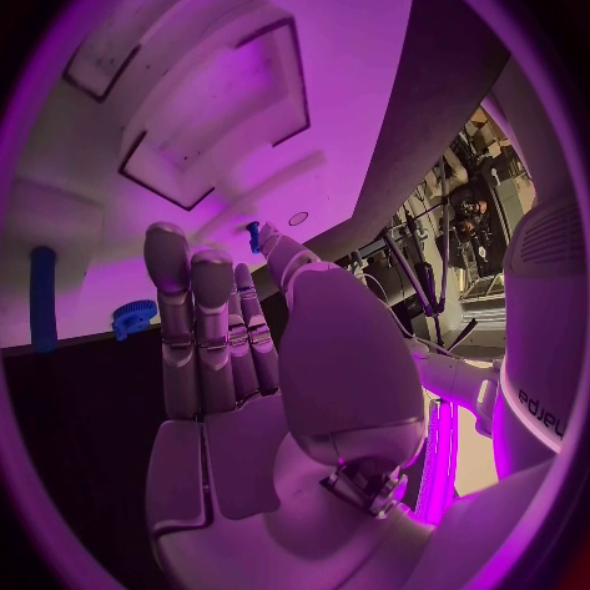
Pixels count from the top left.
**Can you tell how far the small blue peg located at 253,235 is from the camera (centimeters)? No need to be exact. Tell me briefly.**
The small blue peg located at 253,235 sits 14 centimeters from the camera.

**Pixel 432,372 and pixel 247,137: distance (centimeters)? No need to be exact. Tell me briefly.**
Going straight from pixel 432,372 to pixel 247,137 covers 52 centimeters.

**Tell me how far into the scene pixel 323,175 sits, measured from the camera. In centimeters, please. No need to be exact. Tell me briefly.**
Seen from the camera, pixel 323,175 lies at a depth of 13 centimeters.

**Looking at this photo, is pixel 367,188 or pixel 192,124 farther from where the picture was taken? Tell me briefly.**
For pixel 367,188 versus pixel 192,124, the deeper object is pixel 367,188.

